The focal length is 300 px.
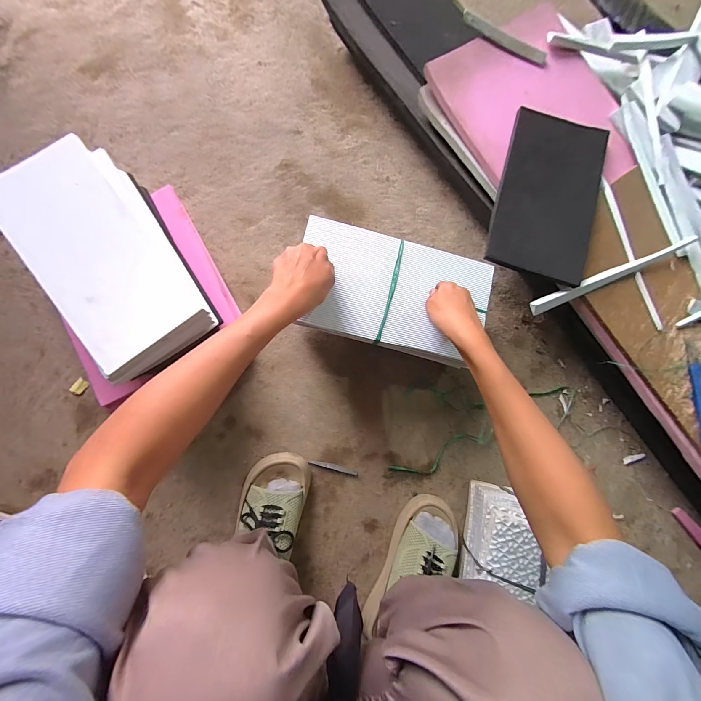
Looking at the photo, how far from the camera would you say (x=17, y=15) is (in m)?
0.58

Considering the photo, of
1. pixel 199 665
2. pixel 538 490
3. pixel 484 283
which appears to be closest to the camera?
pixel 199 665

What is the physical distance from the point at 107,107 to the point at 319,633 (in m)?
0.88

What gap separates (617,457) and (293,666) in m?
0.66

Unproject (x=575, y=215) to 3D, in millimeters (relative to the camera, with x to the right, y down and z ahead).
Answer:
(372, -223, 493)

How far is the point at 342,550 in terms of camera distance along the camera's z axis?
1.688 feet

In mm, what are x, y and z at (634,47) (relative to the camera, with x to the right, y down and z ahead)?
(483, -516, 509)

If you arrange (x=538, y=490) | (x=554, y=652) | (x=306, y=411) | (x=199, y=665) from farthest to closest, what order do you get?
(x=306, y=411) > (x=538, y=490) > (x=554, y=652) > (x=199, y=665)

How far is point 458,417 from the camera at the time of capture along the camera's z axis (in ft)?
1.77

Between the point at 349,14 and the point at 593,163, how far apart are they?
0.50 meters

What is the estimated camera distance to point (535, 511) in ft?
0.88

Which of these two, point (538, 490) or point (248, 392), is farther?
point (248, 392)

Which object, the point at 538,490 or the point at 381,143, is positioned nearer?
the point at 538,490

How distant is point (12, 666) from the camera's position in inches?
4.90

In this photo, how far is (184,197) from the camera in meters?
0.56

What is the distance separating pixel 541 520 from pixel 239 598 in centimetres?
24.9

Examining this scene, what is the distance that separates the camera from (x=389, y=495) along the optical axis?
531 millimetres

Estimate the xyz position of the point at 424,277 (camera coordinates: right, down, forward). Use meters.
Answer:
(0.108, -0.107, 0.437)

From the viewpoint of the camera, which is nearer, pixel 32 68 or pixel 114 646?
pixel 114 646

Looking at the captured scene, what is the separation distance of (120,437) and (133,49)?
80.1cm

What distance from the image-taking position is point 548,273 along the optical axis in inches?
18.97

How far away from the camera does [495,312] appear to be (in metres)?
0.57

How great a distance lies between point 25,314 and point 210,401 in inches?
20.68
